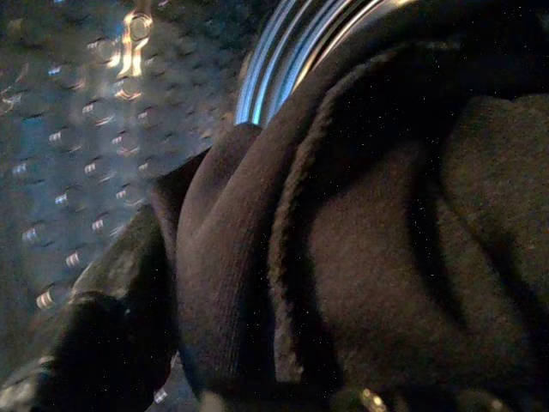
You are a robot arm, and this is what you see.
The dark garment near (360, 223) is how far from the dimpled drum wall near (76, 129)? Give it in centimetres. 29.5
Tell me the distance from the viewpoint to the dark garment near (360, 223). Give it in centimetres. 6.1
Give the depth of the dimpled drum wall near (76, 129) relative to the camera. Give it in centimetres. 28.6
